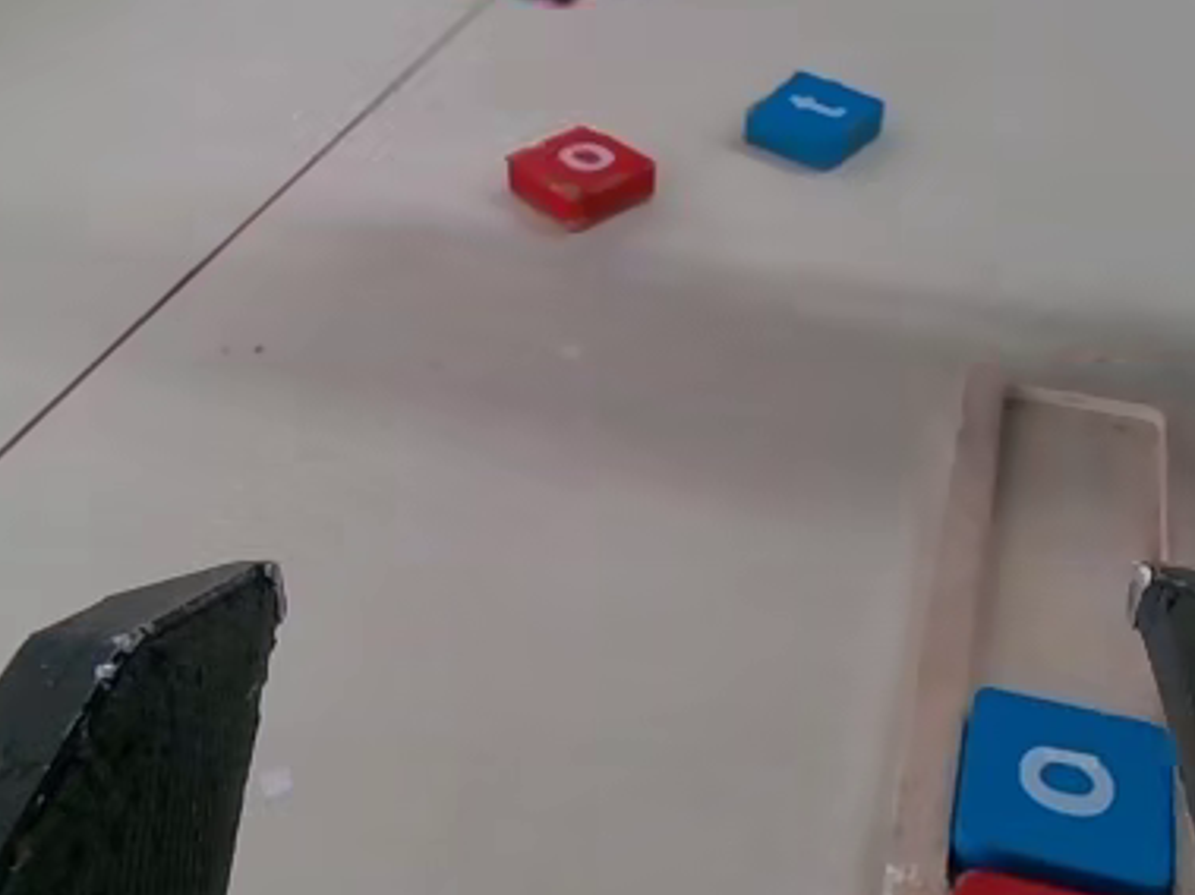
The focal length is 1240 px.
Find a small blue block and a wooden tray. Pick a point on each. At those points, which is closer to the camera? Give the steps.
Small blue block: pixel (818, 121), depth ≈ 35.0 cm
Wooden tray: pixel (1089, 474), depth ≈ 25.2 cm
Comparison: 25.2 < 35.0
Answer: wooden tray
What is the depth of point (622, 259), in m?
0.316
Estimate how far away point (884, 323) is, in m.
0.295
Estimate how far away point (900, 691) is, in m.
0.215
